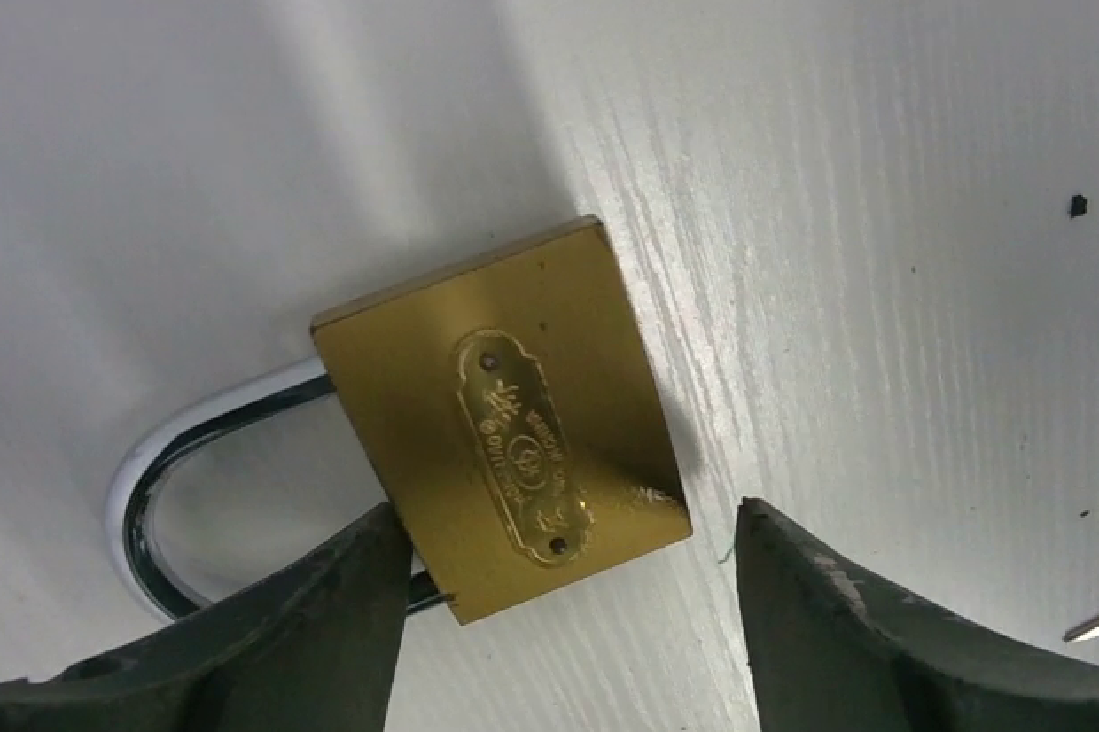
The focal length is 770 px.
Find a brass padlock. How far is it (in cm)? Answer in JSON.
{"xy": [488, 357], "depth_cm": 12.5}
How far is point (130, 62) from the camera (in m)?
0.112
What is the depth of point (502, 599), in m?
0.145
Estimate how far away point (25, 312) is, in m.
0.122
